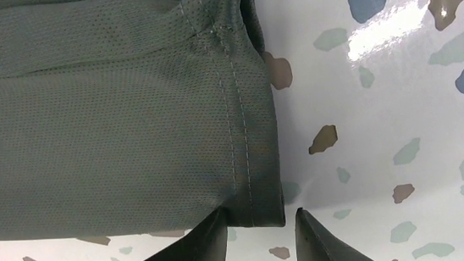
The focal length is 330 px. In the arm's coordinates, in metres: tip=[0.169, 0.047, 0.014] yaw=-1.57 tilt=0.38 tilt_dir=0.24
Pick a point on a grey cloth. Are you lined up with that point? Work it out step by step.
Grey cloth: pixel (131, 115)
Spot straight below the gripper: (261, 212)
Error right in the image ~ -0.054 m
Error up in the image ~ 0.044 m
Image right, in the arm's axes = (cos(yaw), sin(yaw)) = (cos(-1.57), sin(-1.57)) = (0.001, -1.000)
Image up, in the arm's axes = (-sin(yaw), cos(yaw)) = (1.000, 0.001)
Move = error right * image right + error up * image up = -0.054 * (0.001, -1.000) + 0.044 * (1.000, 0.001) = (0.044, 0.054) m
Goal = tip + move = (0.169, 0.047) + (0.044, 0.054) = (0.213, 0.101) m
Length of the move = sqrt(0.044**2 + 0.054**2) = 0.070 m
Lined up (within 0.02 m)? 0.070 >= 0.02, so no
